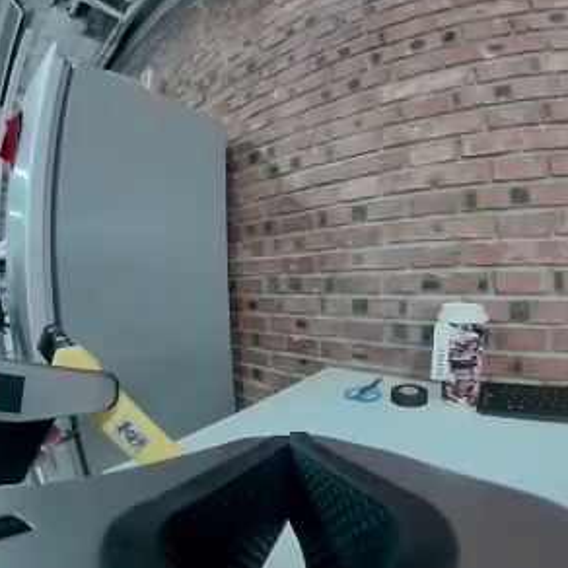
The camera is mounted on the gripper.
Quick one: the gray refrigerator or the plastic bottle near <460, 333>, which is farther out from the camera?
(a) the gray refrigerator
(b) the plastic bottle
a
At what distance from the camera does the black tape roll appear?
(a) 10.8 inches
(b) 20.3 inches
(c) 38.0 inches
b
